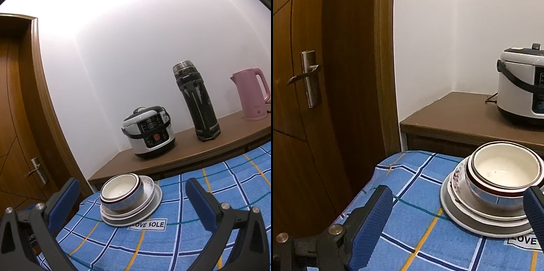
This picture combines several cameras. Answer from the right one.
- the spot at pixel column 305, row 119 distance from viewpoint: 52.5 cm
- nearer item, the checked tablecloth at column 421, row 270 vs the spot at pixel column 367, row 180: the checked tablecloth at column 421, row 270
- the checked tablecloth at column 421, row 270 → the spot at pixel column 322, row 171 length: 47.6 cm
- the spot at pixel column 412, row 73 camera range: 57.1 cm
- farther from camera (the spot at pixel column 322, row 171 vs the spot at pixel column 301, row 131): the spot at pixel column 322, row 171
